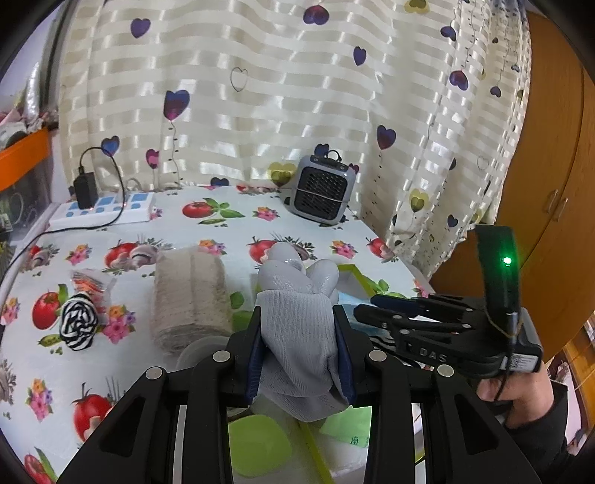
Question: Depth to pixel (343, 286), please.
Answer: Approximately 34.0 cm

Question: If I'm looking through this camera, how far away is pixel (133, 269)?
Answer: Approximately 27.3 cm

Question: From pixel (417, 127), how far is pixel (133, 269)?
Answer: Approximately 64.3 cm

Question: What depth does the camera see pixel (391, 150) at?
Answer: Approximately 51.0 cm

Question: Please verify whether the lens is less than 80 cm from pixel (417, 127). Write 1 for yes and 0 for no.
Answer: 1

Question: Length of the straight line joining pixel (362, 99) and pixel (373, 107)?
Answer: Approximately 4.7 cm

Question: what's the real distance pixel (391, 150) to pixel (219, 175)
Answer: Approximately 43.5 cm

